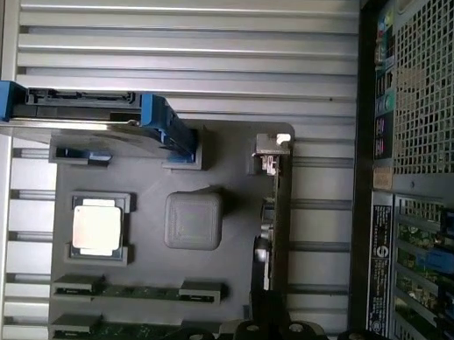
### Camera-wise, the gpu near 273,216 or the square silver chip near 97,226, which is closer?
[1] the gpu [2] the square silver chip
[1] the gpu

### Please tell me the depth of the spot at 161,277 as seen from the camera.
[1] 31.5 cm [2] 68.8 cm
[1] 31.5 cm

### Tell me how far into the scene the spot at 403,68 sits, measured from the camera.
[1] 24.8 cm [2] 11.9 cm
[1] 24.8 cm

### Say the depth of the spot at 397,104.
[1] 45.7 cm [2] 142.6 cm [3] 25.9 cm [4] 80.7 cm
[3] 25.9 cm

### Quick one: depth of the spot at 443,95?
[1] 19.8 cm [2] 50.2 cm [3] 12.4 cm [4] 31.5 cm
[1] 19.8 cm

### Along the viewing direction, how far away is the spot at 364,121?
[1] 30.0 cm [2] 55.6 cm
[1] 30.0 cm

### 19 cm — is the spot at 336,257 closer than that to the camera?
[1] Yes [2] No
[2] No

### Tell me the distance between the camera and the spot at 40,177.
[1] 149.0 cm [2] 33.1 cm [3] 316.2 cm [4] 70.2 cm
[2] 33.1 cm

